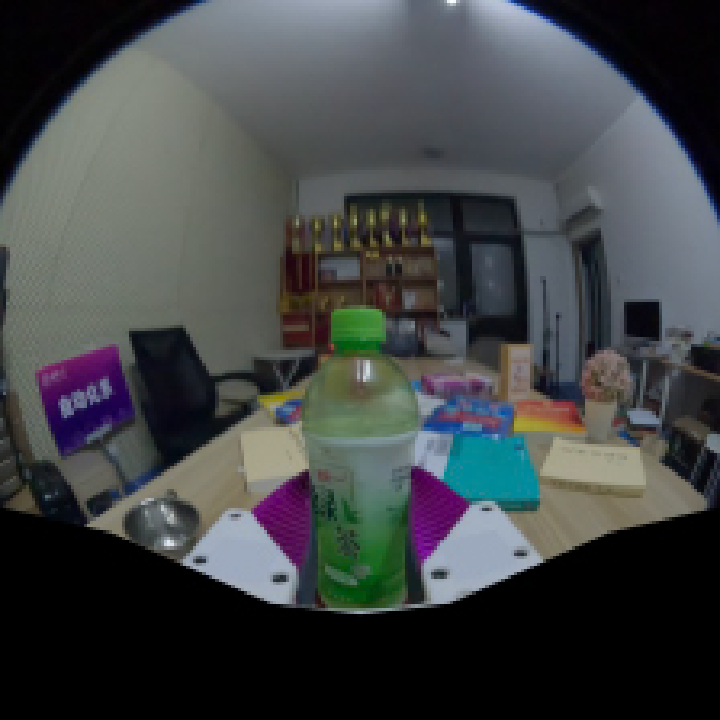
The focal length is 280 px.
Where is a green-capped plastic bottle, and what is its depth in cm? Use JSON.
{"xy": [361, 461], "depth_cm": 9.8}
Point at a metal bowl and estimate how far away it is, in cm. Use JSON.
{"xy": [159, 519], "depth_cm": 16.4}
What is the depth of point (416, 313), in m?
3.131
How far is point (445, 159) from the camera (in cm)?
267.4
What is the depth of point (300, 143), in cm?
231.6
